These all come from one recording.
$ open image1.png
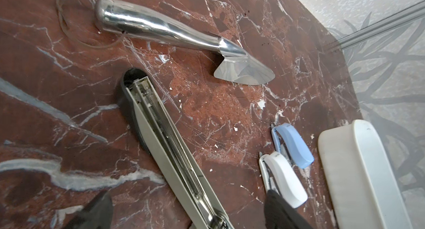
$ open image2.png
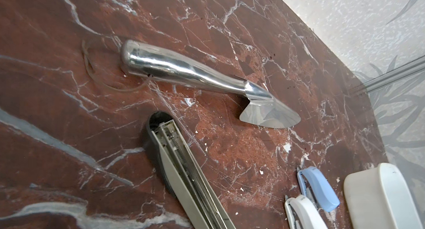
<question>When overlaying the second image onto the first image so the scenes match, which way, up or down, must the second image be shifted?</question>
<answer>up</answer>
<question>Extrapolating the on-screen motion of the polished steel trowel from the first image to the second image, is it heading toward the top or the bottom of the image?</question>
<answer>the bottom</answer>
